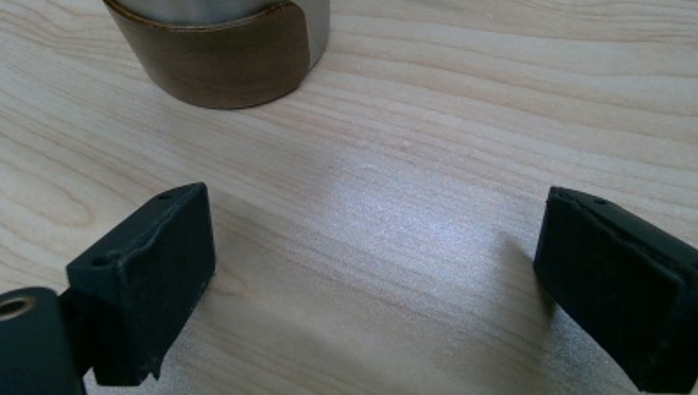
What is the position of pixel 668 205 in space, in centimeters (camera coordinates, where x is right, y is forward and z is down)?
(9.0, 10.9, 0.2)

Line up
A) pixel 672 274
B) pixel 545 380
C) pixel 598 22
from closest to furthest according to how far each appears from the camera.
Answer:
pixel 672 274 < pixel 545 380 < pixel 598 22

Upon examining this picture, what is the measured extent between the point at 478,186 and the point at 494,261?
2.2cm

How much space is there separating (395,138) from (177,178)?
0.066 m

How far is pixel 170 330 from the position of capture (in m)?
0.071

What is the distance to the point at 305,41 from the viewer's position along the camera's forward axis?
11.3cm

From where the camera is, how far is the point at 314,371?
0.292ft

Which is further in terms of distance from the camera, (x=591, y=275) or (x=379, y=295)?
(x=379, y=295)

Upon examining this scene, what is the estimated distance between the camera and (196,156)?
0.114 m

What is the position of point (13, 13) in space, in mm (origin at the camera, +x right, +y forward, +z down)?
(-126, 140, -69)

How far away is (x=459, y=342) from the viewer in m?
0.092

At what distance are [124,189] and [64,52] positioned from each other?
65 millimetres

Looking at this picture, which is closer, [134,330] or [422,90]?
[134,330]

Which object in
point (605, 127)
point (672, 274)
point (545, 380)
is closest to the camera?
point (672, 274)

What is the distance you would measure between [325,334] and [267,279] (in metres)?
0.020

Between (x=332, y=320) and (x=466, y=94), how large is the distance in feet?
0.272

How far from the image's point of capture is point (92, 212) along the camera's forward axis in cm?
10.5

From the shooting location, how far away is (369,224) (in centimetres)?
10.5

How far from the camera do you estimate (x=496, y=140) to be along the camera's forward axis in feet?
0.387

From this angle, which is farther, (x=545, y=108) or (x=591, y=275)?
(x=545, y=108)

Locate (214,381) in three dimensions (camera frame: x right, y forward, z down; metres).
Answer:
(-0.031, 0.088, 0.042)

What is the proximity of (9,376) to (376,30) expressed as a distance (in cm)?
13.4

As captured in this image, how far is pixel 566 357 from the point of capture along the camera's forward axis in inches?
3.60
